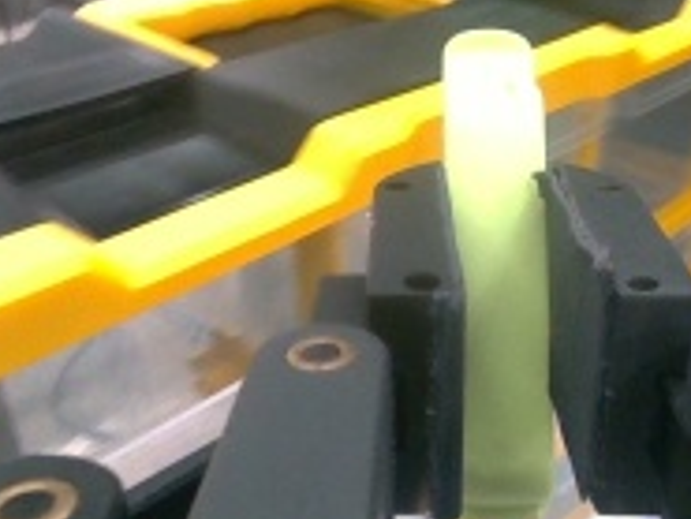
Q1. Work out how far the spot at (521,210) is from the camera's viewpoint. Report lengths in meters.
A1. 0.113 m, roughly.

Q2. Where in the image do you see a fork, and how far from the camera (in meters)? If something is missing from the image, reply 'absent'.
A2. absent

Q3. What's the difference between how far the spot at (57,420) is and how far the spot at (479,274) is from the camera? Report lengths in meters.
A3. Approximately 0.052 m.

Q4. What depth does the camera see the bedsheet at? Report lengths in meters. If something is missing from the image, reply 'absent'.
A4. absent

